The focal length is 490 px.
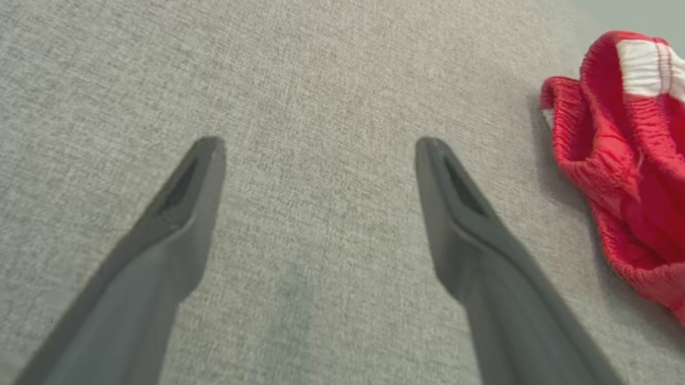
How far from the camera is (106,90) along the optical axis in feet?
0.43

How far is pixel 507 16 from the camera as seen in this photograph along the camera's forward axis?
293 millimetres

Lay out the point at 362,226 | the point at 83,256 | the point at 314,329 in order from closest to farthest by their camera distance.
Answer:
the point at 83,256 < the point at 314,329 < the point at 362,226

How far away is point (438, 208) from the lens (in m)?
0.09

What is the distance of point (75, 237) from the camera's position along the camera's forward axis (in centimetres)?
11.4

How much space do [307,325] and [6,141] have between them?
0.09m

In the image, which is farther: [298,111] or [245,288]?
[298,111]

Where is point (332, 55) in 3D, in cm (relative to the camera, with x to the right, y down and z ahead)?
(-0.4, -5.5, 18.7)

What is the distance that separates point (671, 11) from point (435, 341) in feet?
2.88

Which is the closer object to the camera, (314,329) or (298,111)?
(314,329)

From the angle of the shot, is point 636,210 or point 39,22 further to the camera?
point 636,210

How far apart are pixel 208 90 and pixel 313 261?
63 millimetres

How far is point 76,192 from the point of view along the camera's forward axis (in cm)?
11.8

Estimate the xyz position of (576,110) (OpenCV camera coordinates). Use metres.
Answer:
(0.105, -0.037, 0.219)

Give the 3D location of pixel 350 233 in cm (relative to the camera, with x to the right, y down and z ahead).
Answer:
(0.2, 1.3, 15.5)

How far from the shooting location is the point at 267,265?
13.7cm

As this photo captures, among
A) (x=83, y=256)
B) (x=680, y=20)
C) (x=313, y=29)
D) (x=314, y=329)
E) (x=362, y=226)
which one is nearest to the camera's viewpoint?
(x=83, y=256)

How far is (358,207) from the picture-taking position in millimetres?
161

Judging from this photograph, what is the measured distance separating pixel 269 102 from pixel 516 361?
4.53 inches

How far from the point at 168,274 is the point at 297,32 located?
5.17 inches

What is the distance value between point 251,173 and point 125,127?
0.04 metres

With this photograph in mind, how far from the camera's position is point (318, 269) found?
145 millimetres

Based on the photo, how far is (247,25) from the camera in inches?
6.73
